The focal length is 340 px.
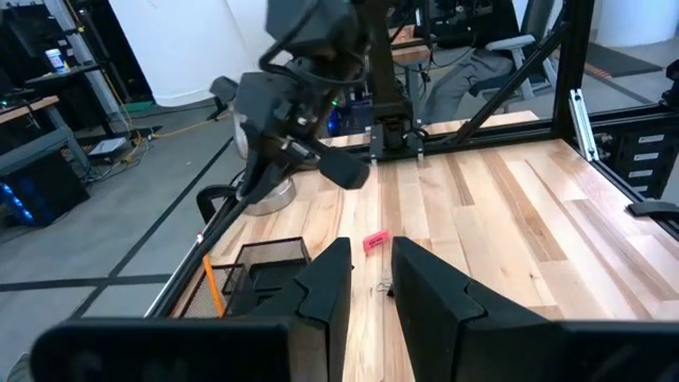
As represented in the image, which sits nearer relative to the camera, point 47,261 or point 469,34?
point 469,34

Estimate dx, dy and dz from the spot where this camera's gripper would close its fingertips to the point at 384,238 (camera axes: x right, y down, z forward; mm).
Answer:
(61, 54, 460)

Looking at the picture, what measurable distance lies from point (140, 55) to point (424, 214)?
0.526m

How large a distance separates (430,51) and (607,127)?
4.404ft

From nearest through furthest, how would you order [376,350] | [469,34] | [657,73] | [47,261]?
[376,350] < [469,34] < [47,261] < [657,73]

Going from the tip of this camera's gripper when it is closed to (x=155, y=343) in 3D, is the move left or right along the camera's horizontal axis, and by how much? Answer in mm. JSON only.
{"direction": "left", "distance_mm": 29}

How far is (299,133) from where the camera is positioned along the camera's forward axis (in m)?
0.322

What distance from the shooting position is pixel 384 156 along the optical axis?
801 millimetres

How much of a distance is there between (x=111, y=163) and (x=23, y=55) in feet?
3.807

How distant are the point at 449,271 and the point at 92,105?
15.427 feet

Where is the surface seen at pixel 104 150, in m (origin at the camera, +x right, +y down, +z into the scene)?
(-2.440, -0.453, 3.498)

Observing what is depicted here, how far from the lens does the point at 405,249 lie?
94 mm

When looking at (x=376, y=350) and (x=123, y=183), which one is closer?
(x=376, y=350)

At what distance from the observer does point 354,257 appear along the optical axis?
0.553 metres

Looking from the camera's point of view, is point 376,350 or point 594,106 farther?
point 594,106

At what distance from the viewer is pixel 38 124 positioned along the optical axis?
3.039 meters

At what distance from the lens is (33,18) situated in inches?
121.89

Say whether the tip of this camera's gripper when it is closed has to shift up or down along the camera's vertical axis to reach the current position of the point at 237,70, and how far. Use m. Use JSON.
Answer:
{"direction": "up", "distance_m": 0.208}

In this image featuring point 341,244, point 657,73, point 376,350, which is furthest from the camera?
point 657,73

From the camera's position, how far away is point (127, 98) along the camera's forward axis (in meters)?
4.447

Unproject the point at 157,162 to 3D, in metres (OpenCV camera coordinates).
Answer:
(-1.851, -0.315, 3.431)

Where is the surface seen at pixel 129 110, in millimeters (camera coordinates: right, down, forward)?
(-2924, -1150, 4700)

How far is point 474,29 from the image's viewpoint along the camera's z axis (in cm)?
190.8

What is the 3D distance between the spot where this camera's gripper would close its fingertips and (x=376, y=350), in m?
0.342

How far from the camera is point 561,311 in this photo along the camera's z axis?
40.3 cm

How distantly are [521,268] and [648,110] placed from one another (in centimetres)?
57.0

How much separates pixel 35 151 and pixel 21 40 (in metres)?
1.124
